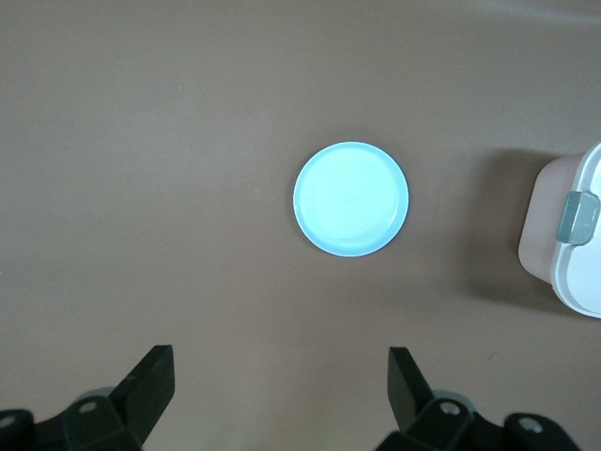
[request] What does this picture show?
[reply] A round, pale blue dish-like object sits on a plain greyish-beige surface, with part of a white lidded container at the right and two black gripper fingers at the bottom.
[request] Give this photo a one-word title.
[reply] Tabletop
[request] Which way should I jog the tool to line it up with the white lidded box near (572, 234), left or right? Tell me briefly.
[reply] right
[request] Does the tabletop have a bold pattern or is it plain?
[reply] It is plain, with a smooth greyish-beige surface and no bold pattern.
